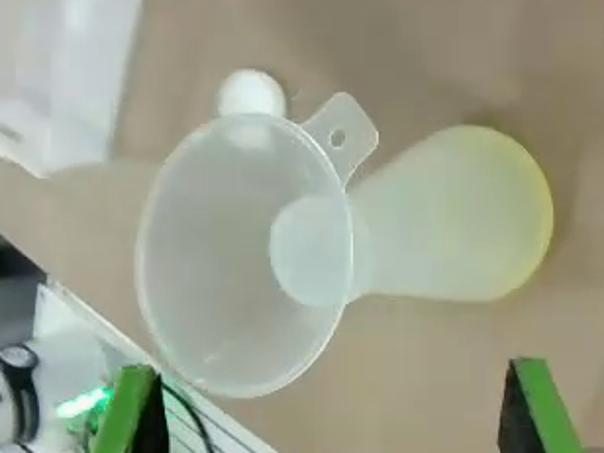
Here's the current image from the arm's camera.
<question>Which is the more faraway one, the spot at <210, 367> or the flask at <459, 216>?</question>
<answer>The flask at <459, 216>.</answer>
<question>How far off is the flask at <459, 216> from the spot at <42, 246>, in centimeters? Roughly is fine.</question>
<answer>48 cm.</answer>
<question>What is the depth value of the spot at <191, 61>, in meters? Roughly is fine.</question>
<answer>0.56 m.</answer>
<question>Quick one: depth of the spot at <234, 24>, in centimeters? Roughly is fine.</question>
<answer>53 cm.</answer>
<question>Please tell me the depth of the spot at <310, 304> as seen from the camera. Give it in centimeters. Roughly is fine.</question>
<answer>29 cm.</answer>
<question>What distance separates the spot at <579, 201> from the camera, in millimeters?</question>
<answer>384 mm.</answer>
